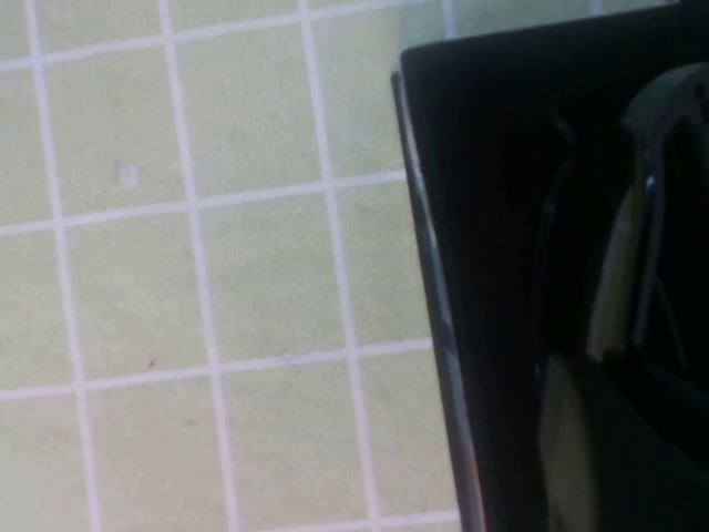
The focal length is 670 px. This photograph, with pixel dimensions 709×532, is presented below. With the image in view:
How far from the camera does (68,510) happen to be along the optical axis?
18.8 centimetres

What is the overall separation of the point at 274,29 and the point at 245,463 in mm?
119

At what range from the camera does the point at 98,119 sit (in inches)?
7.36

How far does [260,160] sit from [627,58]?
0.310 feet

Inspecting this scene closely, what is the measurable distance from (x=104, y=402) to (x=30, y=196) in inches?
2.40

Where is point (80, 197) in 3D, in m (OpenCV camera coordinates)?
(-0.075, -0.023, 0.187)

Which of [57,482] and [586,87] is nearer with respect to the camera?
[586,87]

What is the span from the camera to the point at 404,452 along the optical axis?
0.594 ft

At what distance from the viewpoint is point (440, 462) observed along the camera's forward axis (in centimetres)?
18.0

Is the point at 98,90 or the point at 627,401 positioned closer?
the point at 627,401

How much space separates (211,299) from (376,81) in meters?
0.074

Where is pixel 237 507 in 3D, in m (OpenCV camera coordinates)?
(-0.031, 0.062, 0.184)

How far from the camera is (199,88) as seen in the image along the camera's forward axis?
0.607 feet

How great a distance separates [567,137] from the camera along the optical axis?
0.517ft

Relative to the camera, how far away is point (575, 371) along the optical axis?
105 millimetres

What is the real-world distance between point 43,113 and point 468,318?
0.424 feet

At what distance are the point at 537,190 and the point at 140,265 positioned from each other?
0.107 meters

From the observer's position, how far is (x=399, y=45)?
0.182m

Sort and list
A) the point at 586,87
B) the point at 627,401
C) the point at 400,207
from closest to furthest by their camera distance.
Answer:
the point at 627,401 → the point at 586,87 → the point at 400,207

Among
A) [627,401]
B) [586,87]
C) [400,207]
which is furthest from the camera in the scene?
[400,207]

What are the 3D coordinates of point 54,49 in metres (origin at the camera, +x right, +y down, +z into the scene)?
(-0.082, -0.064, 0.188)

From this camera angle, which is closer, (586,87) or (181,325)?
(586,87)

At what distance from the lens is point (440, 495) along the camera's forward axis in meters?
0.180
